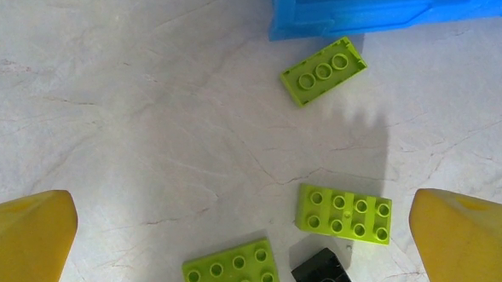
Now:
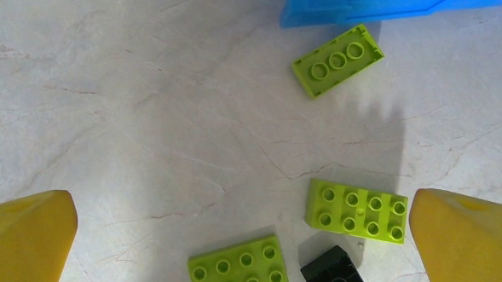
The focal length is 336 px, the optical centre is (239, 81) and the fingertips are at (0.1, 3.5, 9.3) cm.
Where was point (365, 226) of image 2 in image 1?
[352, 228]
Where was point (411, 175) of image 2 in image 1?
[395, 180]
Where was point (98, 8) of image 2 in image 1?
[97, 24]
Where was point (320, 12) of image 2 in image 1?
[305, 25]
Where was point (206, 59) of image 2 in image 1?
[200, 70]
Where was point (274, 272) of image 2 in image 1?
[265, 274]
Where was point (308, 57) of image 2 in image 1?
[295, 68]
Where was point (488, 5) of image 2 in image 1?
[463, 18]
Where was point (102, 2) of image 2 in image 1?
[101, 18]
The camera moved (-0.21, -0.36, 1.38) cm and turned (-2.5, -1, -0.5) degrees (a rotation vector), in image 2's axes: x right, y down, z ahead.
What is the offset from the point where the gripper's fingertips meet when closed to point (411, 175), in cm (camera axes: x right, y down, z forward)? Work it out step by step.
Match in image 1: (395, 180)
Lens distortion: small
Without the rotation = (395, 180) rotated by (2.5, 1, 0.5) degrees = (399, 166)
Parallax in x = 399 - 411 = -12 px
Pixels from centre = 399 - 239 = 160 px
Depth = (focal length · move right - pixels from centre · move ahead) / parallax = (336 · (-0.21) - 160 · 1.38) / (-12) = (-70.56 - 220.8) / (-12) = -291.36 / (-12) = 24.3 cm
Right of the camera ≈ 12.6 cm
Down from the camera ≈ 6.9 cm
Offset = (right, down, depth) - fingertips = (12.6, 6.9, 24.3) - (0.1, 3.5, 9.3) = (12.5, 3.4, 15.0) cm
Would the fingertips close on that exact spot? no
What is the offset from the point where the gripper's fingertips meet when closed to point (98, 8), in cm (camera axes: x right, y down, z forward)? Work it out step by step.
Match in image 1: (97, 24)
Lens distortion: small
Without the rotation = (97, 24) rotated by (2.5, 1, 0.5) degrees = (103, 8)
Parallax in x = 103 - 98 = 5 px, too small to triangulate
Estimated depth ≈ 26.1 cm
Right of the camera ≈ -11.1 cm
Down from the camera ≈ -5.7 cm
Offset = (right, down, depth) - fingertips = (-11.1, -5.7, 26.1) - (0.1, 3.5, 9.3) = (-11.2, -9.2, 16.8) cm
Would the fingertips close on that exact spot? no
